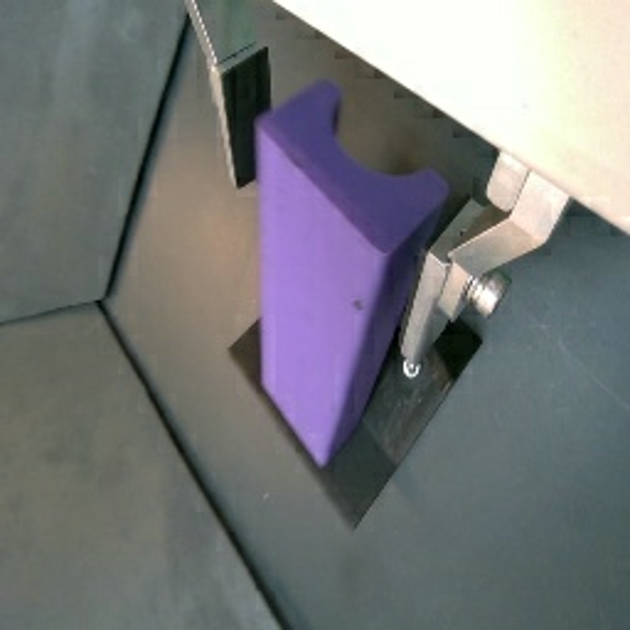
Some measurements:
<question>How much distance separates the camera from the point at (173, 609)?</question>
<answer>30.3 cm</answer>
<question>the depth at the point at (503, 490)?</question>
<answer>21.3 cm</answer>
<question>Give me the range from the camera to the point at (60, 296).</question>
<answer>39.2 cm</answer>
